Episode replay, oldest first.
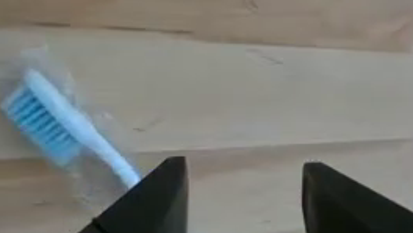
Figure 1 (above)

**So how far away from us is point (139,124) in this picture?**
0.185m

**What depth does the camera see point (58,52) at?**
0.161m

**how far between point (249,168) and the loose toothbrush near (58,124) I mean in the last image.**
0.086m

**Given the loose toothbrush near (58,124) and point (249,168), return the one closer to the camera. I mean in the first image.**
the loose toothbrush near (58,124)

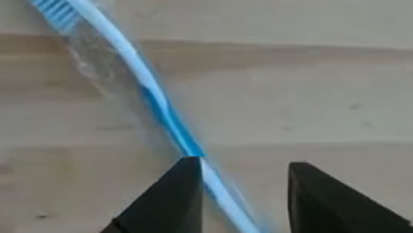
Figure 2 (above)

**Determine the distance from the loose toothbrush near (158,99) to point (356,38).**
0.091m

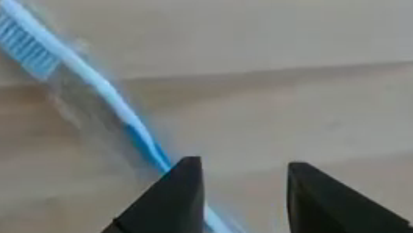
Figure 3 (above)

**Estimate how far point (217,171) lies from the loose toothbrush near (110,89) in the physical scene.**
0.061m

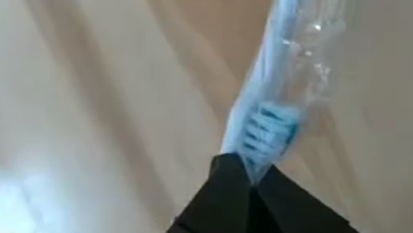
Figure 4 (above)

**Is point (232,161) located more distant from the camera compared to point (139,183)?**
no

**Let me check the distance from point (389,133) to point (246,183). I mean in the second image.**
0.074m

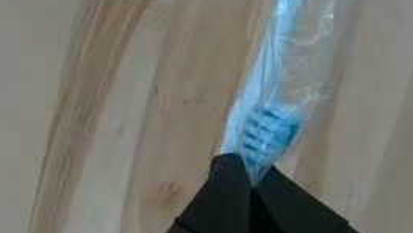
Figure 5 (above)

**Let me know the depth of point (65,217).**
0.269m

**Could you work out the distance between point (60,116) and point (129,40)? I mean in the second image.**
0.042m

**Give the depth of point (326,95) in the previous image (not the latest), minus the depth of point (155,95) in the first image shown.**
-0.024m

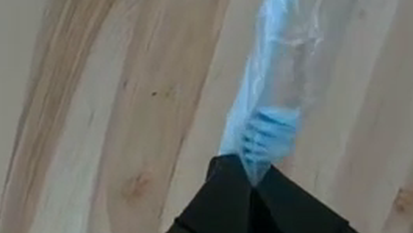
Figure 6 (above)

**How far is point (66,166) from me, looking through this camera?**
0.267m

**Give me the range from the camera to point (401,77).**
0.284m

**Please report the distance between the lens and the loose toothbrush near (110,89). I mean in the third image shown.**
0.201m

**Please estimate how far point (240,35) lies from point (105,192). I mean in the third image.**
0.088m

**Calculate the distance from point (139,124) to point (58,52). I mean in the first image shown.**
0.041m

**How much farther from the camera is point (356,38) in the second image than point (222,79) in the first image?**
0.032m

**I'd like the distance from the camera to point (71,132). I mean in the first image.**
0.166m

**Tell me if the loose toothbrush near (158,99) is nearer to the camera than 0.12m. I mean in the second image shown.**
no

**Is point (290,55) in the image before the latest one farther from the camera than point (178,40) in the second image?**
no

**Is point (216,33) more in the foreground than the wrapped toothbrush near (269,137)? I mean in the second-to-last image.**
no

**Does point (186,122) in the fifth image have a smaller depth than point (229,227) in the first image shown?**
no

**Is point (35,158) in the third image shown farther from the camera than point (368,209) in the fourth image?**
yes

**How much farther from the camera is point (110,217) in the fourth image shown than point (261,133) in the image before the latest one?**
0.109m

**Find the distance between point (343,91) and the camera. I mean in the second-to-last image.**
0.268m

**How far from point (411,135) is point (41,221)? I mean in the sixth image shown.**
0.215m

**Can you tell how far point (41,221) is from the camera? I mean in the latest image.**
0.274m

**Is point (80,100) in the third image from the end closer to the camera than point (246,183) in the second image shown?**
yes

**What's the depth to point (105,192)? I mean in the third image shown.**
0.212m

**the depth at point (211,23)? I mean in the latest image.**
0.257m

